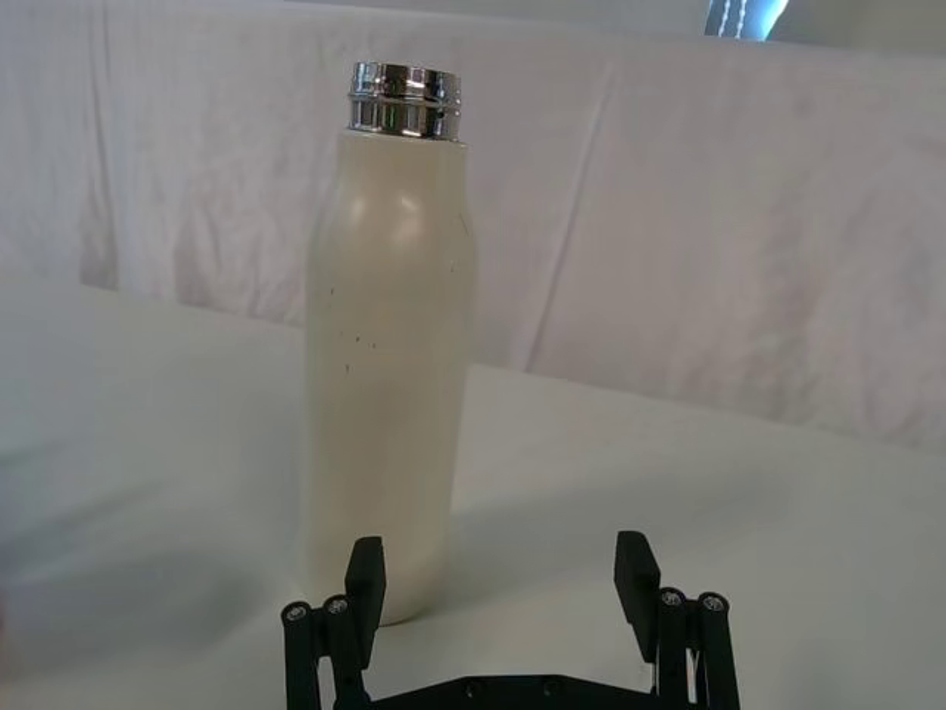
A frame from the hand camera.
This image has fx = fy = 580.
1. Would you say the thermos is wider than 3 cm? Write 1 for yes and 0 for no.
1
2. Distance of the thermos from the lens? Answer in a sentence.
Relative to the camera, the thermos sits at a depth of 20.7 cm.
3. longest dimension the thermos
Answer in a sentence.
The estimated length of the thermos is 21.9 cm.
